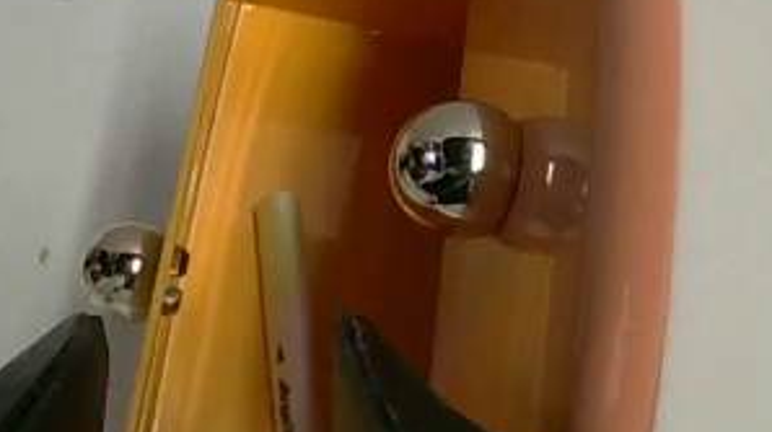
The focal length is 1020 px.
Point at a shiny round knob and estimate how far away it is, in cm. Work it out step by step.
Location: (123, 257)
Edge pixels: (110, 310), (130, 222)
Apparent size = √((130 - 110)² + (310 - 222)²) = 90 px
True size ≈ 2.1 cm
Distance = focal length × true size / apparent size = 1020 × 2.1 / 90 = 23.8 cm
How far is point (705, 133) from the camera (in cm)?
12.1
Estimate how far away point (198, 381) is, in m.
0.236
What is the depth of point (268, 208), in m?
0.249
